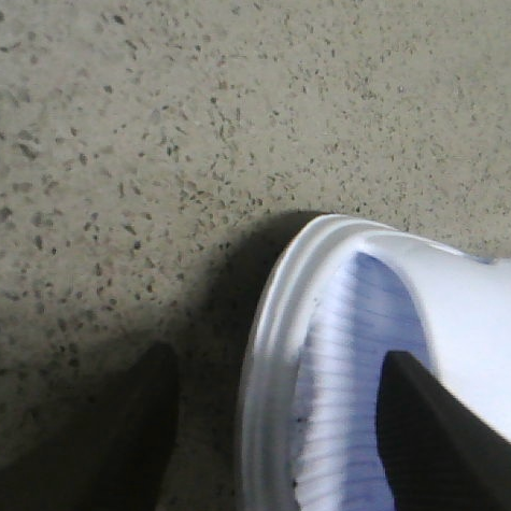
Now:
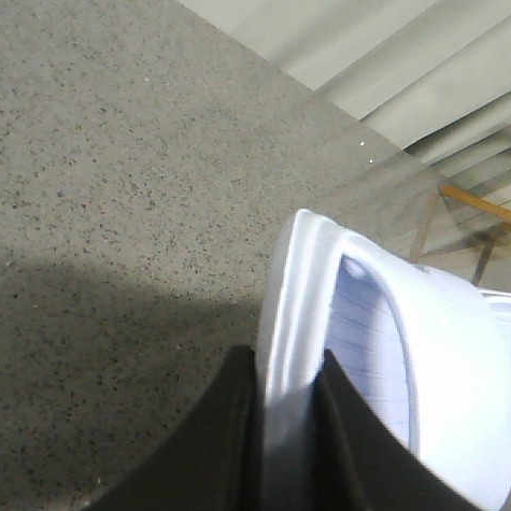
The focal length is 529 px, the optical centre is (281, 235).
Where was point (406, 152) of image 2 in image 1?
out of view
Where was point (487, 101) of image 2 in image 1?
out of view
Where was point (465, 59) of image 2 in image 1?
out of view
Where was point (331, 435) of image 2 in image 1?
on the gripper
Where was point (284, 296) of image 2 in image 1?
moved
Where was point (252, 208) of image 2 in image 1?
out of view
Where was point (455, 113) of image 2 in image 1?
out of view
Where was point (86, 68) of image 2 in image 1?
out of view
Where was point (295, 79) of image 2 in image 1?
out of view
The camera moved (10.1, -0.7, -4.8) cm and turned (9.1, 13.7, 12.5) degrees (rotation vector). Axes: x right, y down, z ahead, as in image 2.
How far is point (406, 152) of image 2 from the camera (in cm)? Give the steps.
Same point in image 1: out of view, so can't triangulate
Depth ≈ 90.4 cm
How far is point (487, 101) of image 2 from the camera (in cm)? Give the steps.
Same point in image 1: out of view, so can't triangulate
Depth ≈ 82.4 cm
